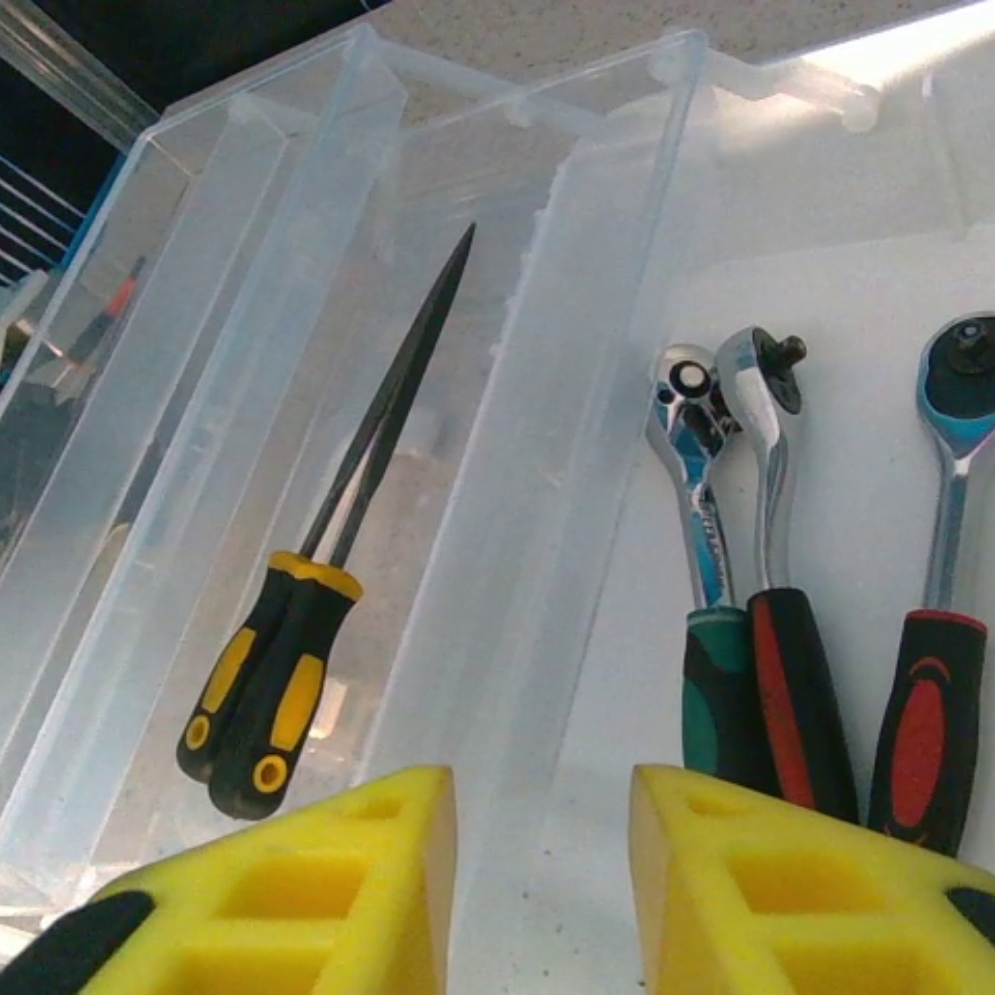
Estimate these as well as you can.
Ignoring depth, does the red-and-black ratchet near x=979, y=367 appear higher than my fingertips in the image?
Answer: yes
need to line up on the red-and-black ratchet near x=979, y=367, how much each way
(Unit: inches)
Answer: right 4.5, up 0.5
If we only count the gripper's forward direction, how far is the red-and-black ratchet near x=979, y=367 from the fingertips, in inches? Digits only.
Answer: 5.3
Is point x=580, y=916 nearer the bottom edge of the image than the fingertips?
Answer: yes
